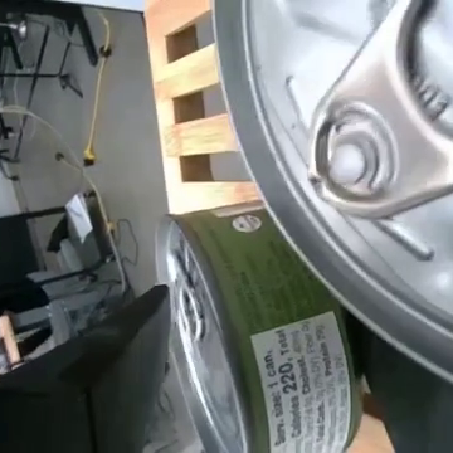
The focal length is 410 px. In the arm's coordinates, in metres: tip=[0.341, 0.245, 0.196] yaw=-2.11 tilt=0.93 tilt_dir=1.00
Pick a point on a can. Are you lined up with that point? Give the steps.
Can: pixel (285, 356)
Spot straight below the gripper: (343, 271)
Error right in the picture ≈ 0.014 m, ignoring height (the point only appears left of the landing spot because of the viewpoint)
Error up in the picture ≈ -0.007 m
Picture right, in the arm's axes = (cos(yaw), sin(yaw)) = (cos(-2.11), sin(-2.11)) = (-0.513, -0.858)
Picture up, in the arm's axes = (-sin(yaw), cos(yaw)) = (0.858, -0.513)
Move = error right × picture right + error up × picture up = 0.014 × (-0.513, -0.858) + (-0.007) × (0.858, -0.513) = (-0.013, -0.008) m
Goal = tip + move = (0.341, 0.245) + (-0.013, -0.008) = (0.328, 0.237) m
Length of the move = √((-0.013)² + (-0.008)²) = 0.015 m
Lined up (within 0.02 m)? 0.015 < 0.02, so yes
